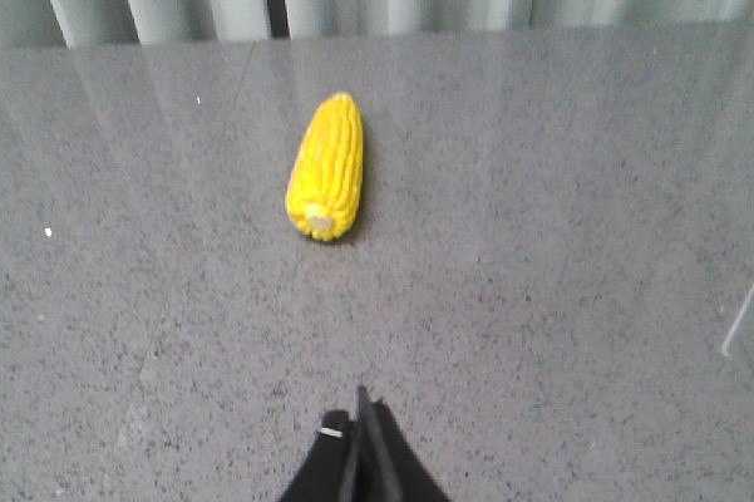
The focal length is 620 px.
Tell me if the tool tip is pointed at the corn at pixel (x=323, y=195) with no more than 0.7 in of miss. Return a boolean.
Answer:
false
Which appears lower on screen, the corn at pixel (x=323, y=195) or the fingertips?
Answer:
The fingertips are lower in the image.
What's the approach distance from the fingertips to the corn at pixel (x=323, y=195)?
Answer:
Around 31.6 cm forward.
